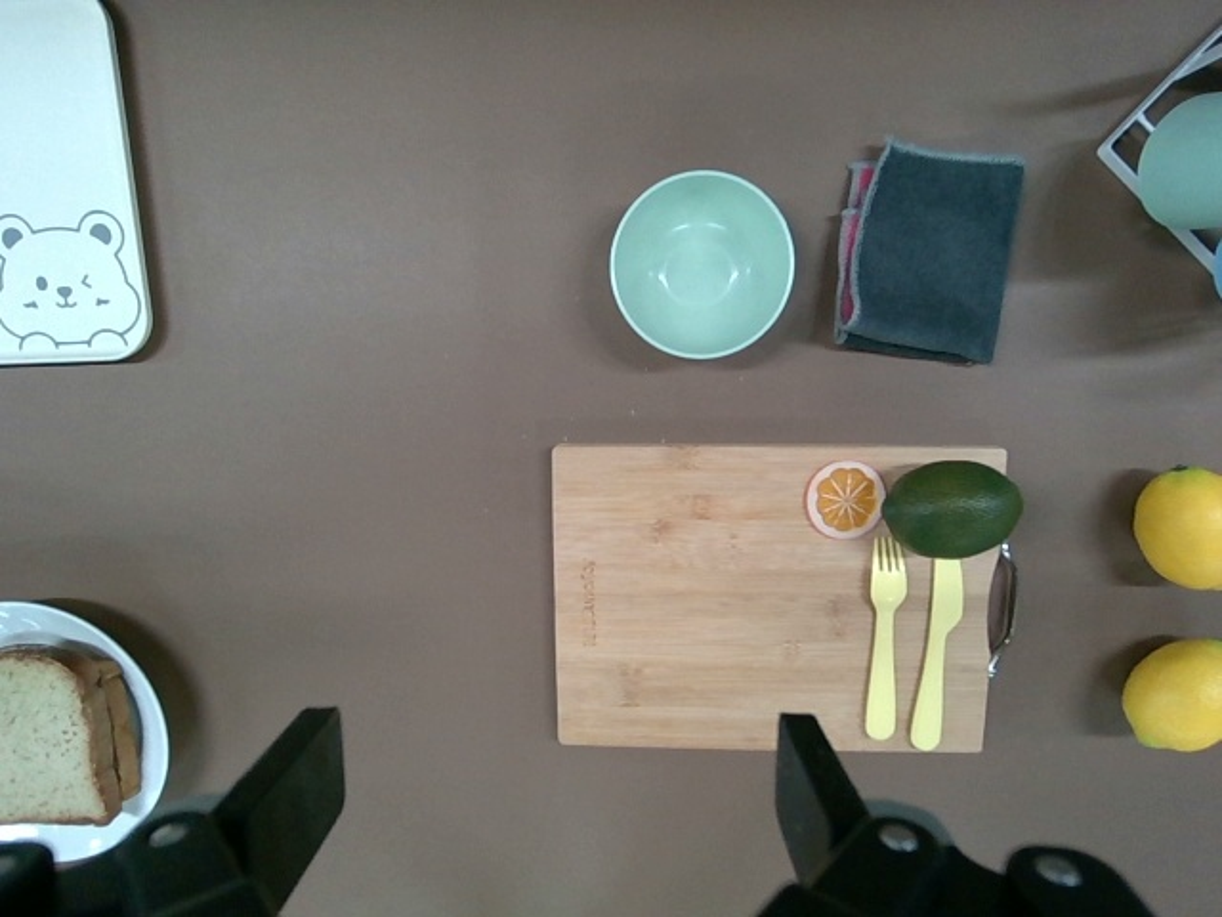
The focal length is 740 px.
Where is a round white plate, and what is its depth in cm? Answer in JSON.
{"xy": [27, 621], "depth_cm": 57.9}
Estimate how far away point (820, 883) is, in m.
0.094
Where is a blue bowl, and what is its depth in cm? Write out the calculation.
Location: (701, 249)
Opposite edges: (701, 170), (701, 358)
Size in pixels = 358 − 170 = 188 px
Real size ≈ 12.2 cm
Distance from the camera = focal length × real size ÷ size in pixels = 740 × 12.2 ÷ 188 = 48.0 cm
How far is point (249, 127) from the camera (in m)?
0.542
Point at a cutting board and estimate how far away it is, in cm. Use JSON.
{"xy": [711, 616], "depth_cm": 56.5}
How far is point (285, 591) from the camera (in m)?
0.596
